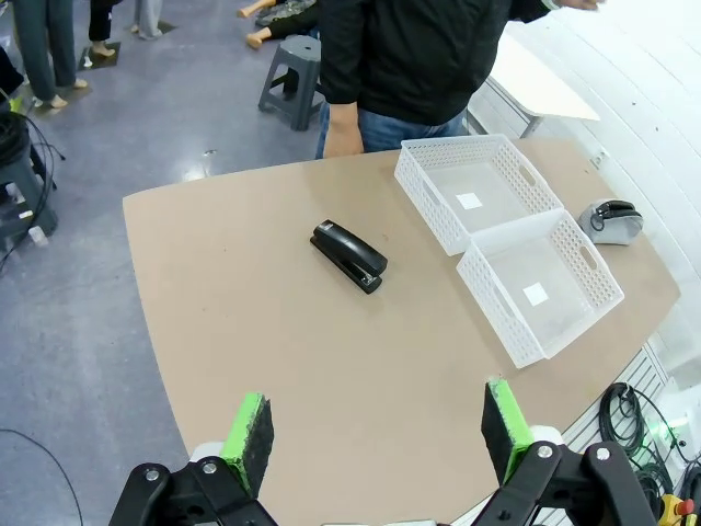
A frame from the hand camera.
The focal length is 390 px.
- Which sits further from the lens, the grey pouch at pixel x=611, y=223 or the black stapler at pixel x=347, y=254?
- the grey pouch
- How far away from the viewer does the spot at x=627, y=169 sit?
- about 64.3 inches
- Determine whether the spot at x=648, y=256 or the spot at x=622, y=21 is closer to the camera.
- the spot at x=648, y=256
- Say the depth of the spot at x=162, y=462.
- about 43.9 inches
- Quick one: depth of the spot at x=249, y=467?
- about 4.4 inches
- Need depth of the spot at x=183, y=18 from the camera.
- about 97.8 inches
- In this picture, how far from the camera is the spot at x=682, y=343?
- about 59.8 inches
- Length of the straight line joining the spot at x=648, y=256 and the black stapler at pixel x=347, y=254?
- about 34.7 inches
